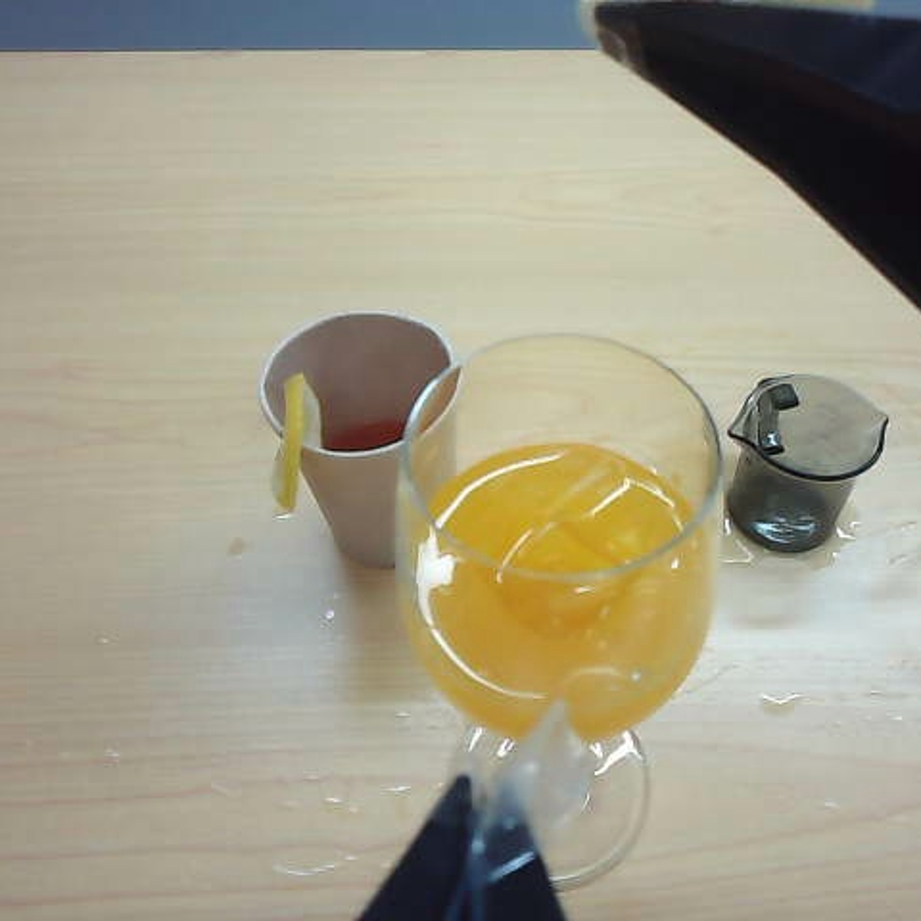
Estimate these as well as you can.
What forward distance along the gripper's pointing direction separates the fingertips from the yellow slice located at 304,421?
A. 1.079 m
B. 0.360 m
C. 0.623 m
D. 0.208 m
D

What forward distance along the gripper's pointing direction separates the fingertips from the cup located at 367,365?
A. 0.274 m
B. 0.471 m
A

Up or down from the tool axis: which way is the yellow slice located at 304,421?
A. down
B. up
A

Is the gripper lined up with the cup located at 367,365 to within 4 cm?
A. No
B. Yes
A

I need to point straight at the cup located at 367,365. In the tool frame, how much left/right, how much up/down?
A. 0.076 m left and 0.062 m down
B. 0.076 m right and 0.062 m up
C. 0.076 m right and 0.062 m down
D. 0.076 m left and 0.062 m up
A

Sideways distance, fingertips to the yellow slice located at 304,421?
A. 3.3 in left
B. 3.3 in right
A

